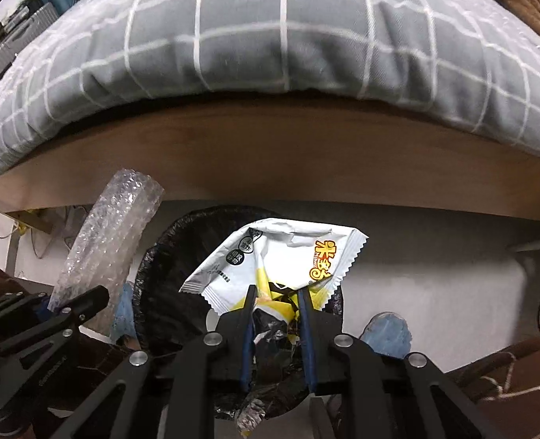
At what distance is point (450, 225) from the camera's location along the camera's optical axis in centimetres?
52.5

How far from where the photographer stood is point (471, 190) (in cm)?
23.7

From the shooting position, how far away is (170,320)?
341mm

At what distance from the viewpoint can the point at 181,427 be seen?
0.039 metres

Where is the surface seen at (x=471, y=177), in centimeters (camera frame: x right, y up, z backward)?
(23.5, 5.4, -21.0)

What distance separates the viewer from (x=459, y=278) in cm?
47.8

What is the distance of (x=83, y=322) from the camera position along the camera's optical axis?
0.118 metres

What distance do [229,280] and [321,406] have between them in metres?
0.471

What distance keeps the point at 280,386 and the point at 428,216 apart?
0.544 metres

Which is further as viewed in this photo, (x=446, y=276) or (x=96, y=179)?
(x=446, y=276)

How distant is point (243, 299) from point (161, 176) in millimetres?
215

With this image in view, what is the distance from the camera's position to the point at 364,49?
0.102 meters

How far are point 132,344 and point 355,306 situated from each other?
1.731ft

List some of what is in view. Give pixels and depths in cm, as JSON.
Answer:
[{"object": "snack wrapper", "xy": [275, 261], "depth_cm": 11.4}]

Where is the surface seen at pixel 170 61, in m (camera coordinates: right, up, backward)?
(-0.059, 0.093, -0.113)

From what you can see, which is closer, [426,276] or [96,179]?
[96,179]

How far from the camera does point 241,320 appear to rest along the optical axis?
89 millimetres

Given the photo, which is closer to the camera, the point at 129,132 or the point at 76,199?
the point at 129,132
